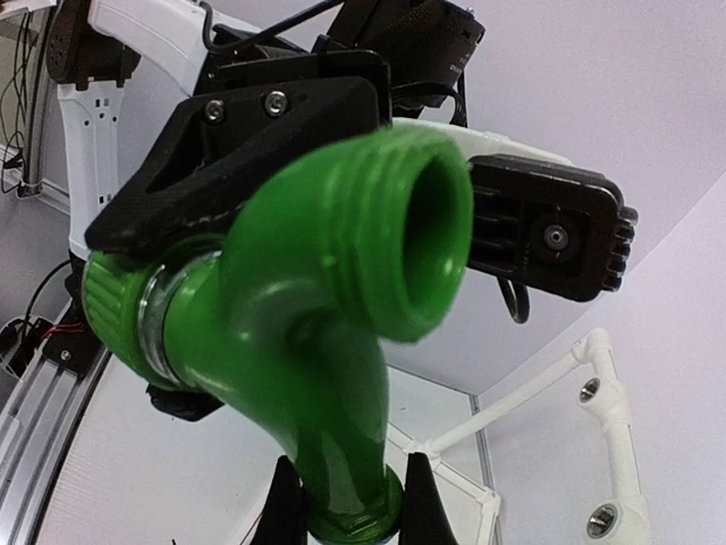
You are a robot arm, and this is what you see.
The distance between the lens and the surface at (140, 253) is 0.07 m.
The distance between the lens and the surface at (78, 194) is 0.35 m.
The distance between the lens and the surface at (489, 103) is 0.48 m.
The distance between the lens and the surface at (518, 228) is 0.11 m.
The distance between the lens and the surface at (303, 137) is 0.09 m.
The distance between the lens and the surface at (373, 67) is 0.12 m.
